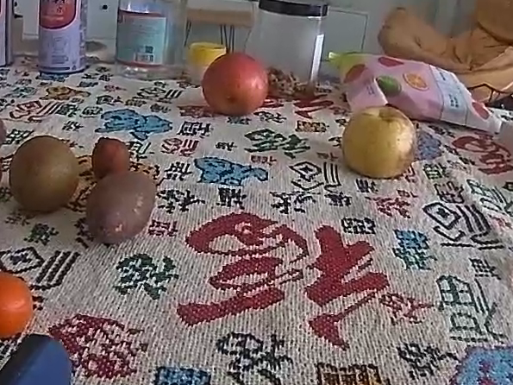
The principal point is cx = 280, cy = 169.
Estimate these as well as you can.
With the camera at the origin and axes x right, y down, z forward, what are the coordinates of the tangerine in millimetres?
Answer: -132, 53, 212
